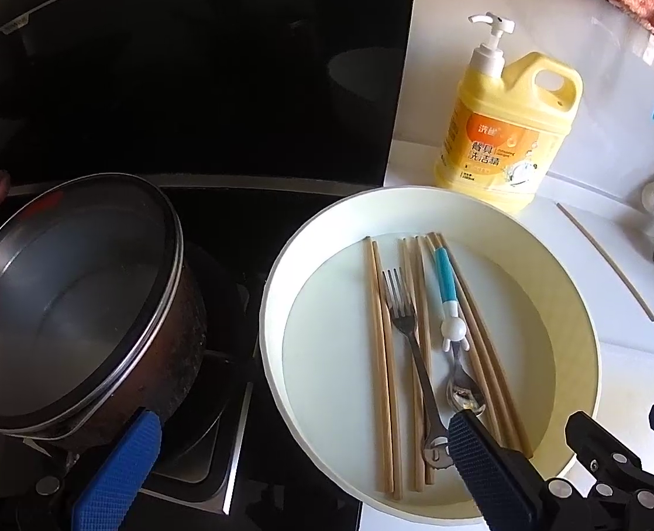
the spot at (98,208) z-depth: 238 millimeters
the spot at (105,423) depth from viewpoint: 144 millimeters
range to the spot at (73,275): 263 millimeters
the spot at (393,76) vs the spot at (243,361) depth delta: 59 millimeters
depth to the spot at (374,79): 322 millimeters
